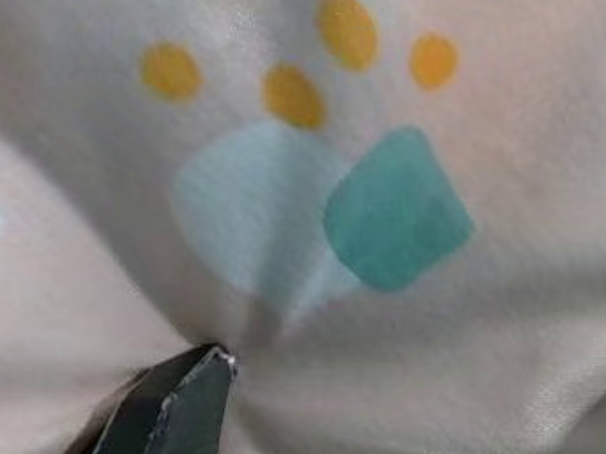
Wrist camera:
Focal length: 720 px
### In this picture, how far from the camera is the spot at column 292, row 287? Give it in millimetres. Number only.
93

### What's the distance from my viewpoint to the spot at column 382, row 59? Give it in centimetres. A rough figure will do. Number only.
8

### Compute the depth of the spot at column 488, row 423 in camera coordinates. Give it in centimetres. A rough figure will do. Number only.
10

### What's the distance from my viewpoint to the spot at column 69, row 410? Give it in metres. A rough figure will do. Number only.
0.09

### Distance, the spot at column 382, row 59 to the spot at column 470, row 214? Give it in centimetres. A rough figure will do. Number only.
2

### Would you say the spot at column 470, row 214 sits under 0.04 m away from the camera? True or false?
false

